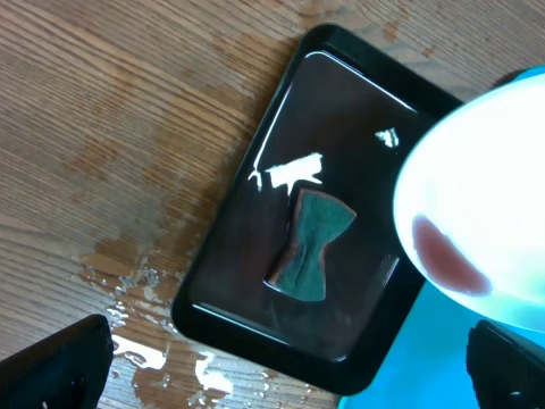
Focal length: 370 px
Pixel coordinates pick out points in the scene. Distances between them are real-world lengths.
The direct distance between pixel x=235, y=134 and pixel x=2, y=113 works out to 18.1 cm.
The distance of pixel x=374, y=64 from pixel x=449, y=206 is about 13.0 cm.
From the lens, pixel x=451, y=235 is about 27.3 cm away.
